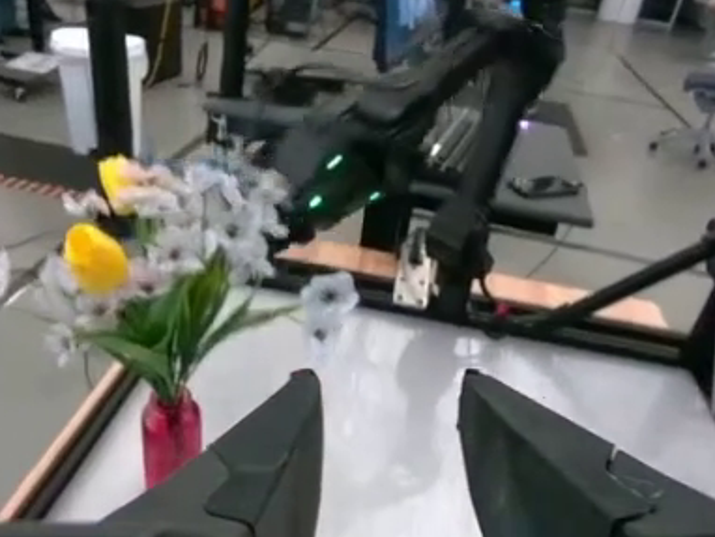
(1) The yellow tulip at (94,255): still ahead of the fingertips after they advance 410 millimeters in the direction they face? Return a boolean.
Solution: false
(2) The yellow tulip at (94,255), left of the hand or right of it?
Solution: left
